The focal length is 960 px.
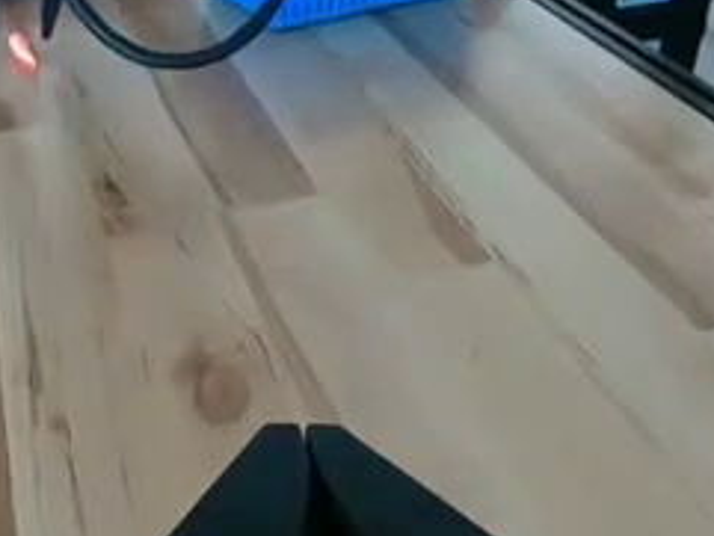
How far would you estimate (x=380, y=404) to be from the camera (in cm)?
29.2

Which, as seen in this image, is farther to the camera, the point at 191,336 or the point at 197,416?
the point at 191,336

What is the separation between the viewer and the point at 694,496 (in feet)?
0.88

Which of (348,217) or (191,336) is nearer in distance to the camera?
(191,336)

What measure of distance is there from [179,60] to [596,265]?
0.714 ft

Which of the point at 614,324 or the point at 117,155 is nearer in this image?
the point at 614,324

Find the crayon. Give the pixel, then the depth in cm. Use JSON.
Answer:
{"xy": [16, 48], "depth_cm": 51.1}

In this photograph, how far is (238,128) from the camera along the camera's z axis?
17.16 inches

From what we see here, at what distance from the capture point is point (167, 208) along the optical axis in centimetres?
37.9

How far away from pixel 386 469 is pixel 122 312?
9.74 inches

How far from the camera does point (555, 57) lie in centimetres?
50.4

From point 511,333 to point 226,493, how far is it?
0.25 meters

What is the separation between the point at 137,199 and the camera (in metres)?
0.39

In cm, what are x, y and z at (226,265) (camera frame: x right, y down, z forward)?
(-4.9, -0.1, 35.0)

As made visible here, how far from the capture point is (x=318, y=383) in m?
0.30

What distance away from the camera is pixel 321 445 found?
0.10m

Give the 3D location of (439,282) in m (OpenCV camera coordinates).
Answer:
(0.028, 0.006, 0.343)

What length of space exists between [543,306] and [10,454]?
181mm
